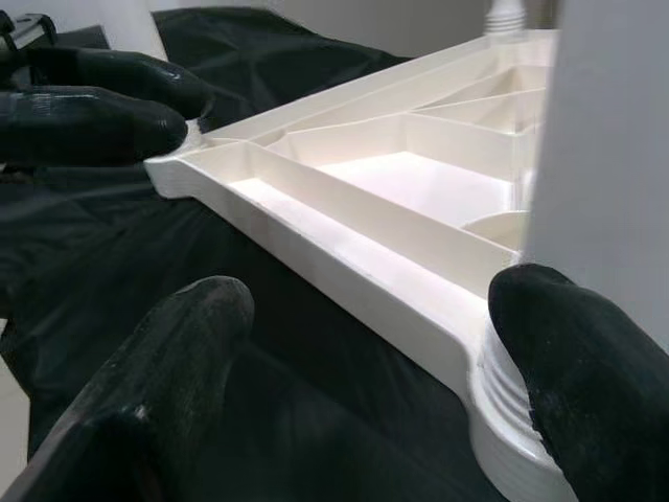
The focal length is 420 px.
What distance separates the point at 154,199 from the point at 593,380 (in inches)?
13.36

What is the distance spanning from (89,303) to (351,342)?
0.482ft

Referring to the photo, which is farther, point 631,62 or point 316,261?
point 316,261

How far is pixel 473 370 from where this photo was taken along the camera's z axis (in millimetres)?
120

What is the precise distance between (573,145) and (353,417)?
0.112 meters

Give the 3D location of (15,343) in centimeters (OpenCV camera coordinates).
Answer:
(-15.2, 4.7, 20.0)

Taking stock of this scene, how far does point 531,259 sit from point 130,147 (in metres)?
0.123

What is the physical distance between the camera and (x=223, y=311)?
0.083 meters

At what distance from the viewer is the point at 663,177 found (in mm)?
75

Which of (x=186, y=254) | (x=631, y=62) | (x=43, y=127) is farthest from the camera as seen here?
(x=186, y=254)

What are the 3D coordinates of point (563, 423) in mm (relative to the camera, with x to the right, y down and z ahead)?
(39, 30, 72)

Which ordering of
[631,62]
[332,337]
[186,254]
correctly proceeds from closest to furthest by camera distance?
1. [631,62]
2. [332,337]
3. [186,254]

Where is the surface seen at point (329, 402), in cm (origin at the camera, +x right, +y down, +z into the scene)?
(-0.2, 5.8, 15.6)

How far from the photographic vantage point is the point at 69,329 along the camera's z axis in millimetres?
206

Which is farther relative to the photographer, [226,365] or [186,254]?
[186,254]

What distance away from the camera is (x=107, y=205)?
13.23 inches

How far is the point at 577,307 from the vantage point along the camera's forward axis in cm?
7.3

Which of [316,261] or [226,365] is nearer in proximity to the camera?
[226,365]

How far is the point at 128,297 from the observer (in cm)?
22.8

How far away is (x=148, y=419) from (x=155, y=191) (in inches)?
12.94

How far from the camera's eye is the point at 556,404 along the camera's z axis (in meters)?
0.074

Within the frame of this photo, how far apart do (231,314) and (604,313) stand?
0.068m

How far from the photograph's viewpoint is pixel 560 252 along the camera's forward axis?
0.095 m
